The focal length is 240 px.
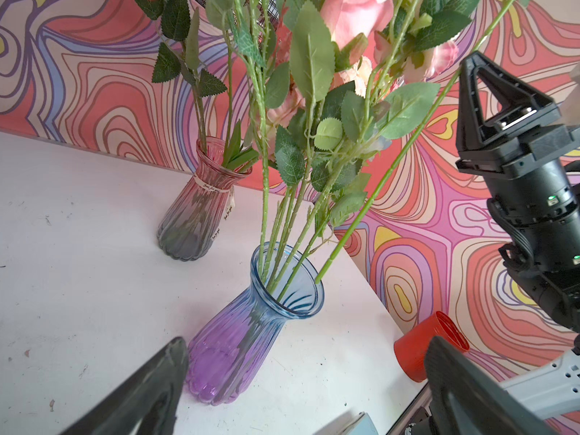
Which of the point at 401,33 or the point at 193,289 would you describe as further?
the point at 193,289

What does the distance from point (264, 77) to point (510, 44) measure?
876 millimetres

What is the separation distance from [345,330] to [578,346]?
410mm

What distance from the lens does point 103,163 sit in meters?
0.564

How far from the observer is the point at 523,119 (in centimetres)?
19.3

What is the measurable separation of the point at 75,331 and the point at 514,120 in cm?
53.7

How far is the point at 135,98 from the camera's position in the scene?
575 mm

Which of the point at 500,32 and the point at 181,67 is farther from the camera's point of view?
the point at 500,32

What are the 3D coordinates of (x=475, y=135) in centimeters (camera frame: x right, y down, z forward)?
(17.1, -7.1, 21.1)

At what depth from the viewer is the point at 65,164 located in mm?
508

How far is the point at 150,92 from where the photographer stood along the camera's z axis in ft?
1.909

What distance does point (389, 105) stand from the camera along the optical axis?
0.653 feet

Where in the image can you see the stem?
(387,176)

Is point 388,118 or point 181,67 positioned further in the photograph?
point 181,67

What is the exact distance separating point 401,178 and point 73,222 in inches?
34.88

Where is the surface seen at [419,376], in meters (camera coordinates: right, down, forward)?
(0.338, 0.385, 0.613)

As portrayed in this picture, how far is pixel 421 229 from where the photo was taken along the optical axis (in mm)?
787

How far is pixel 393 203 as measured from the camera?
2.844 ft
